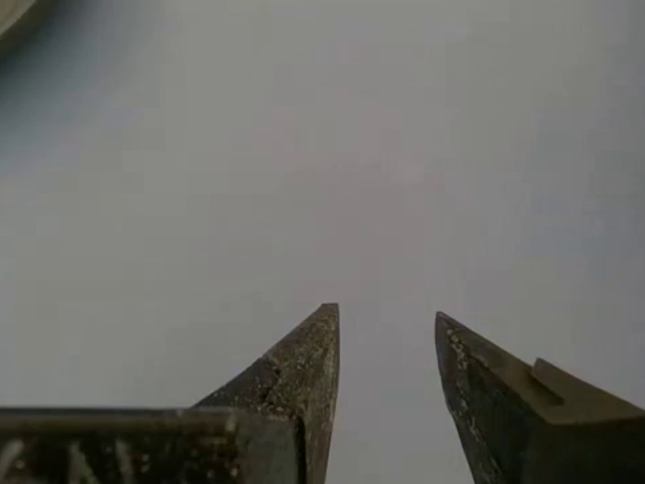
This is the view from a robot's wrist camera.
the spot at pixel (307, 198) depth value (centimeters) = 19.2
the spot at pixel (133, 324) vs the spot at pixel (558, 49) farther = spot at pixel (558, 49)
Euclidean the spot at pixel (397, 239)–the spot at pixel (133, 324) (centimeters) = 11.6
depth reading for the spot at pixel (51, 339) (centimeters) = 17.8
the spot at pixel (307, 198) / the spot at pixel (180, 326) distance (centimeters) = 7.6
